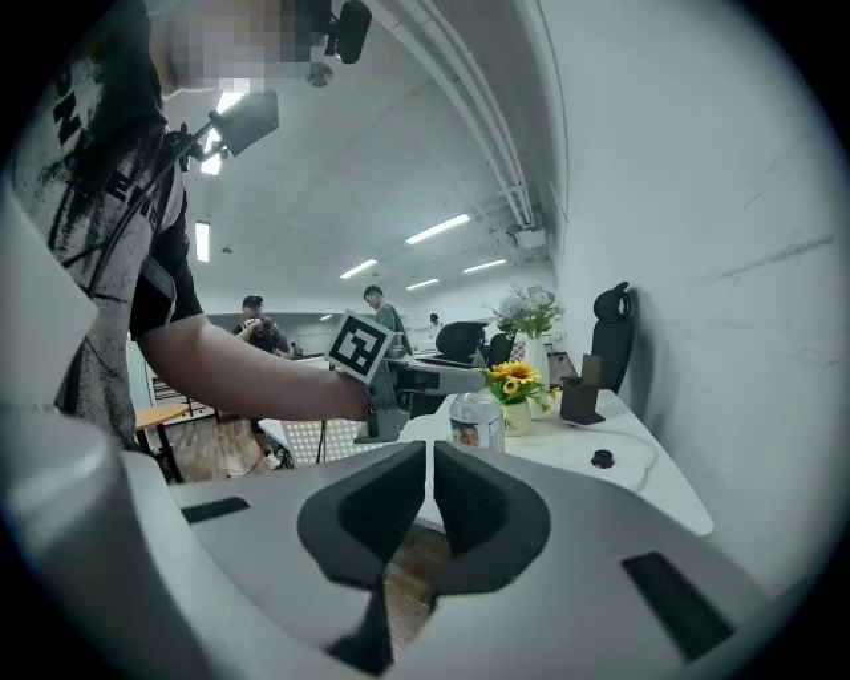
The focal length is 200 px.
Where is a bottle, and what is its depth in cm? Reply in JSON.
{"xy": [476, 419], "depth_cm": 22.5}
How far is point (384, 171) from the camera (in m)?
2.550
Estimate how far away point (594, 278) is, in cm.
131.8
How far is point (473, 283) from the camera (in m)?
6.055
